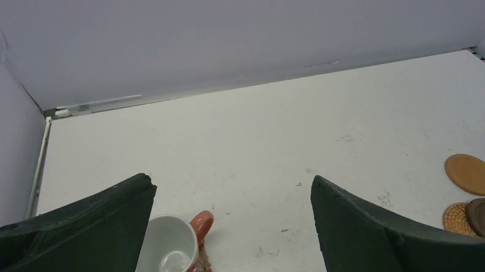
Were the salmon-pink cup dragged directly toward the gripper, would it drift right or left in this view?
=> Right.
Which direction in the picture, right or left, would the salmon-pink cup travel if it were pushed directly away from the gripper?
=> Left.
